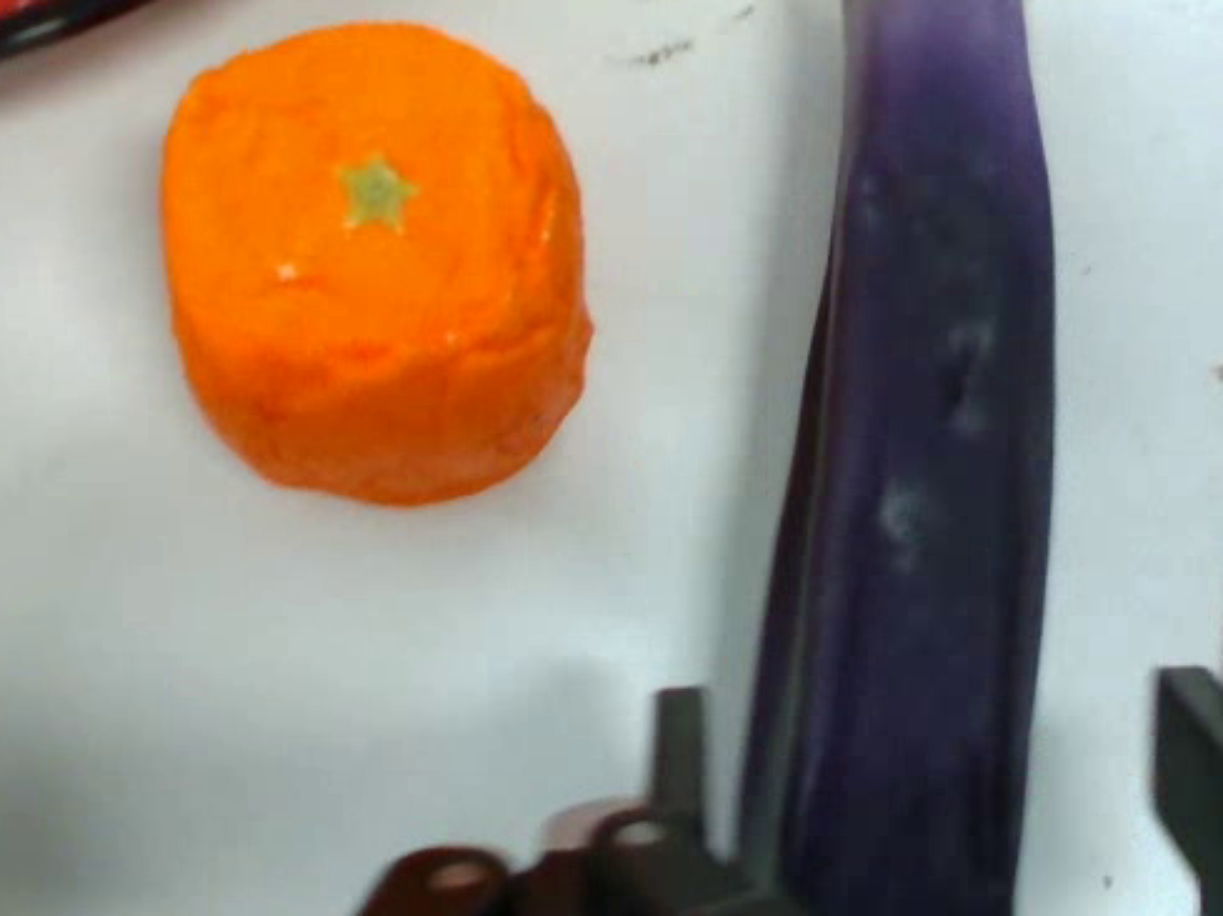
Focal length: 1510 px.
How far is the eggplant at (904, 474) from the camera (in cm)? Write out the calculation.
Real span ≈ 3.8 cm
Opposite edges: (794, 464), (1050, 489)
Apparent span = √((1050 - 794)² + (489 - 464)²) = 257 px
Distance from the camera = focal length × real span / apparent span = 1510 × 3.8 / 257 = 22.3 cm
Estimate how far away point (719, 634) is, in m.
0.232
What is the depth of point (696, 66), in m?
0.242
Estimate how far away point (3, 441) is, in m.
0.225
